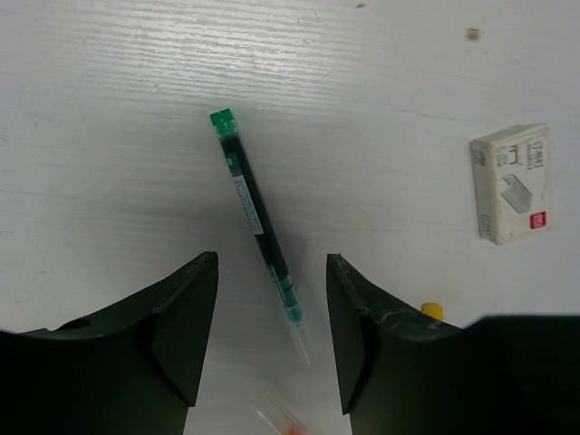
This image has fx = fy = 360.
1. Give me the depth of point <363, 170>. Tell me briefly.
17.7 cm or so.
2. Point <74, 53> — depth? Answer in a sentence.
It's about 14.5 cm away.
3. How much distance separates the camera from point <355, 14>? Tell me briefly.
Roughly 15.4 cm from the viewpoint.
